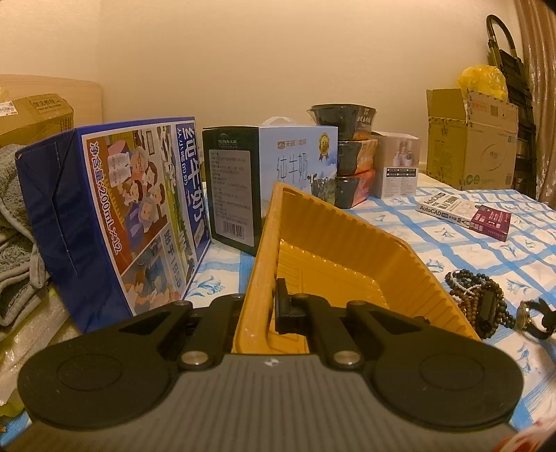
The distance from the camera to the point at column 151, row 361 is 5 cm.
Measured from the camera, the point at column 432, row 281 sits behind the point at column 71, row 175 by 8 cm.
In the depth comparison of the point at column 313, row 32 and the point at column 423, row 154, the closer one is the point at column 313, row 32.
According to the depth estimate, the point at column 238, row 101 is 113 cm from the camera.
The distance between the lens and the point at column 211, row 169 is 42 cm.
